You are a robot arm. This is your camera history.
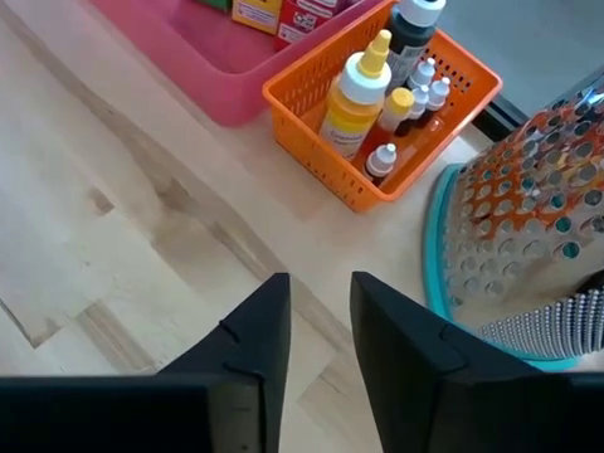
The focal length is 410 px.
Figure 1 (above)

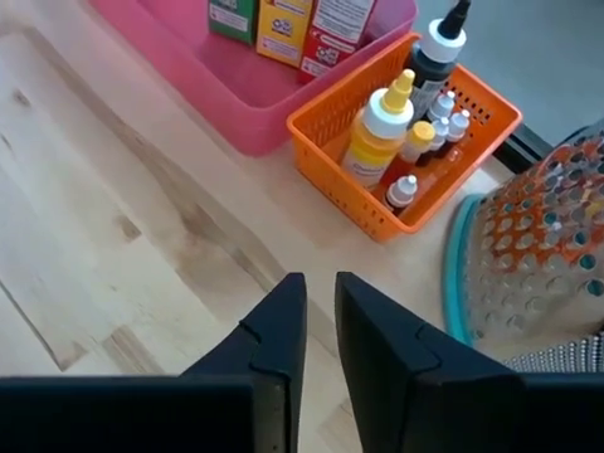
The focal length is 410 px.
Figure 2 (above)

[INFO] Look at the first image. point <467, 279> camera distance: 26 centimetres
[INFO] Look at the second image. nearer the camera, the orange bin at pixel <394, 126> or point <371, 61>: the orange bin at pixel <394, 126>
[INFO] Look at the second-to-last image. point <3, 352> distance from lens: 23 centimetres
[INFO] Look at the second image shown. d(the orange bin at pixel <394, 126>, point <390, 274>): 11 centimetres
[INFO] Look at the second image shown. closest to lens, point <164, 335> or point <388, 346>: point <388, 346>
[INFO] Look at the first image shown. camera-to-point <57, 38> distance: 32 centimetres
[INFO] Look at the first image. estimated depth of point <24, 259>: 25 centimetres
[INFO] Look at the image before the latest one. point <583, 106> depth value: 22 centimetres
